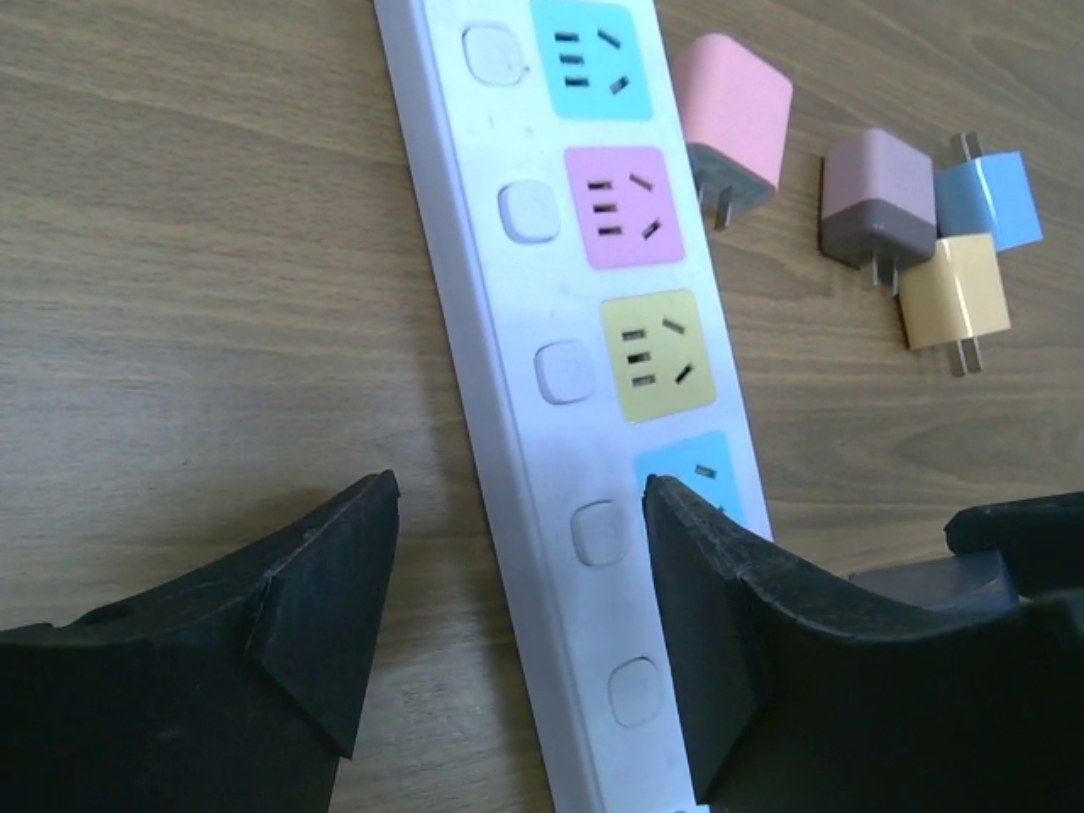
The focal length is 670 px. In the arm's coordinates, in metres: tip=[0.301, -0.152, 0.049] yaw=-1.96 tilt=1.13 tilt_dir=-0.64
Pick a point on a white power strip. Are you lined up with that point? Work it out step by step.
White power strip: at (597, 371)
Spot straight below the gripper: (489, 493)
Offset right in the picture ≈ 0.026 m
Offset up in the picture ≈ 0.032 m
Picture right, in the arm's axes = (cos(yaw), sin(yaw)) = (cos(-1.96), sin(-1.96)) = (-0.379, -0.925)
Picture up, in the arm's axes = (-sin(yaw), cos(yaw)) = (0.925, -0.379)
Move = offset right · picture right + offset up · picture up = 0.026 · (-0.379, -0.925) + 0.032 · (0.925, -0.379) = (0.020, -0.036) m
Goal = tip + move = (0.301, -0.152) + (0.020, -0.036) = (0.321, -0.188) m
Distance to move = √(0.020² + (-0.036)²) = 0.041 m
Lined up (within 0.02 m)? 0.041 ≥ 0.02, so no
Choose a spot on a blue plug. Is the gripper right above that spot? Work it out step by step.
Blue plug: at (984, 195)
Spot straight below the gripper: (489, 493)
Offset right in the picture ≈ 0.227 m
Offset up in the picture ≈ 0.133 m
Picture right, in the arm's axes = (cos(yaw), sin(yaw)) = (cos(-1.96), sin(-1.96)) = (-0.379, -0.925)
Picture up, in the arm's axes = (-sin(yaw), cos(yaw)) = (0.925, -0.379)
Move = offset right · picture right + offset up · picture up = 0.227 · (-0.379, -0.925) + 0.133 · (0.925, -0.379) = (0.037, -0.260) m
Goal = tip + move = (0.301, -0.152) + (0.037, -0.260) = (0.338, -0.412) m
Distance to move = √(0.037² + (-0.260)²) = 0.263 m
Lined up (within 0.02 m)? 0.263 ≥ 0.02, so no
